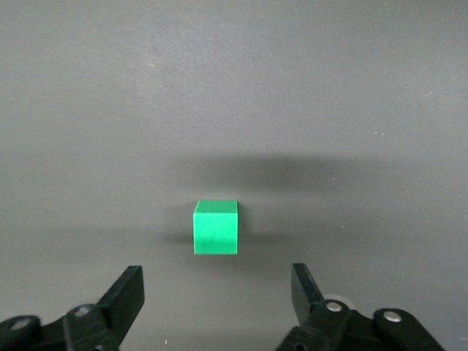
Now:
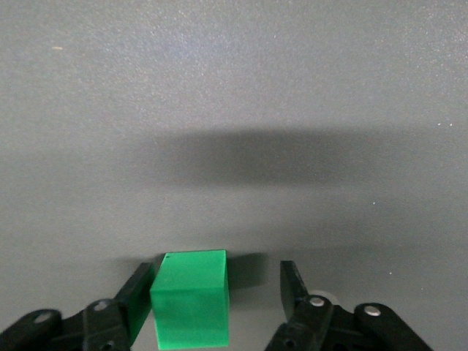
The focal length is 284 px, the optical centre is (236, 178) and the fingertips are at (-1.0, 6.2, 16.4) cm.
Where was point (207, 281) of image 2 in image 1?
[226, 211]
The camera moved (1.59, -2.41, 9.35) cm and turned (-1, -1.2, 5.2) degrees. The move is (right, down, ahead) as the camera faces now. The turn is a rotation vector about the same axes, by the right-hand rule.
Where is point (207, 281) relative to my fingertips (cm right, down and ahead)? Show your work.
In image 1: (226, 211)
Lens distortion: small
Without the rotation = (226, 211) rotated by (1, 1.2, -5.2) degrees = (235, 206)
Disparity in y = 206 − 281 = -75 px
Pixels from centre = 206 − 178 = 28 px
Depth = (focal length × move down − pixels from centre × move ahead) ÷ disparity = (284 × (-2.41) − 28 × 9.35) ÷ (-75) = (-684.44 − 261.8) ÷ (-75) = -946.24 ÷ (-75) = 12.6 cm
Right of the camera = (x − centre x) × depth ÷ focal length = (207 − 236) × 12.6 ÷ 284 = -1.3 cm
Down from the camera = (y − centre y) × depth ÷ focal length = (281 − 178) × 12.6 ÷ 284 = 4.6 cm
Offset = (right, down, depth) − fingertips = (-1.3, 4.6, 12.6) − (-1.0, 6.2, 16.4) = (-0.3, -1.6, -3.8) cm
If I closed now, would that point be between the fingertips? no
